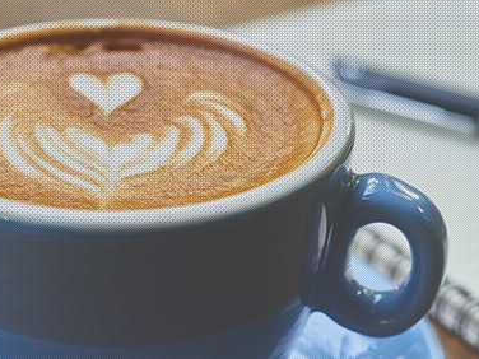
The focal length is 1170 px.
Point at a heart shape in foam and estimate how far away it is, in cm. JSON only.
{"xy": [108, 89], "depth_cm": 25.2}
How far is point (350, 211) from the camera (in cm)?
23.6
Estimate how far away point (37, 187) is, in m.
0.219
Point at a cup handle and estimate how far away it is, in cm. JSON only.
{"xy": [423, 257], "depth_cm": 23.5}
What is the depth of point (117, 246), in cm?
20.3
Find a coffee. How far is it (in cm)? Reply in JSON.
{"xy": [116, 117], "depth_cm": 24.4}
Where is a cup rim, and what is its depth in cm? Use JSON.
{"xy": [106, 217], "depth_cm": 20.3}
